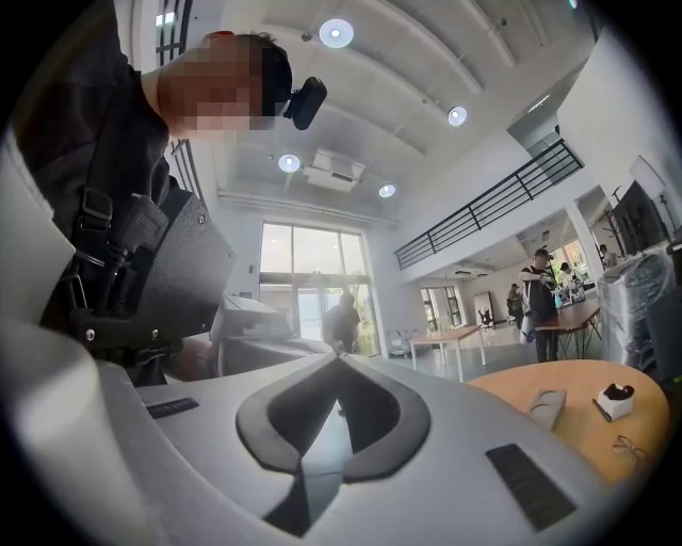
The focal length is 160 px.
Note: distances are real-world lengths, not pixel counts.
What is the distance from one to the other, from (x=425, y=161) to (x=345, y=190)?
3.65 m

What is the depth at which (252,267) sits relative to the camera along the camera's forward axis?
14.499 feet

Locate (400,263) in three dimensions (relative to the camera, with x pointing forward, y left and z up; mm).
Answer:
(6932, -2581, 262)

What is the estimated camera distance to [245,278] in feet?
13.87

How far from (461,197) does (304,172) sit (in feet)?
17.32

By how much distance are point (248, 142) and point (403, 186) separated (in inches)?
247.79

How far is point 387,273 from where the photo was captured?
6.57 metres

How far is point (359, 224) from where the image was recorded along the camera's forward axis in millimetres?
6806

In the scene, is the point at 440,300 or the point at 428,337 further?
the point at 440,300

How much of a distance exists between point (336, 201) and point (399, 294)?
460.9 cm

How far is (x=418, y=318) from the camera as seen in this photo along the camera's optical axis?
21.103ft

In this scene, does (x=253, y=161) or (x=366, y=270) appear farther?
(x=366, y=270)

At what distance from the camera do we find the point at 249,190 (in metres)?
4.71

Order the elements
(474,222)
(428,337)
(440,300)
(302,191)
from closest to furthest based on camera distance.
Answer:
(428,337) → (474,222) → (302,191) → (440,300)

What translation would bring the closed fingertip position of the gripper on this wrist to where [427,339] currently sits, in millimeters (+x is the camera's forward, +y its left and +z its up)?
(2724, -1707, -1337)

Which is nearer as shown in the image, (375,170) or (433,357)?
(433,357)

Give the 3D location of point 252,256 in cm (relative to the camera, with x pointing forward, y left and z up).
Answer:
(451.0, 274.6, 40.6)

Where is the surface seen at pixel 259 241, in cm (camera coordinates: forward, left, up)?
(476.5, 264.5, 90.3)

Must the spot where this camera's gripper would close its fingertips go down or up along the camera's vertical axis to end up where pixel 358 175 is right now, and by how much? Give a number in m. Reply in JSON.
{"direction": "up", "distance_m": 3.366}

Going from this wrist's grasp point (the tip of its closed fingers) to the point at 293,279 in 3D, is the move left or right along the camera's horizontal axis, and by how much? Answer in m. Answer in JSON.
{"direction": "left", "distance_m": 1.603}

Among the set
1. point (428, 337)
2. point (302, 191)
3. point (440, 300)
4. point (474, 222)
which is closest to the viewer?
point (428, 337)

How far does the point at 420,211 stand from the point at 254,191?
6284 mm

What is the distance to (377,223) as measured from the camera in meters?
6.91

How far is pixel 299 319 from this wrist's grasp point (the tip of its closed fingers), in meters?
5.19

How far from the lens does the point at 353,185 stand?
5324mm

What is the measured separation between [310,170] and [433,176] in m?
4.65

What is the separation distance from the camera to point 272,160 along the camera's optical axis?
4.34 metres
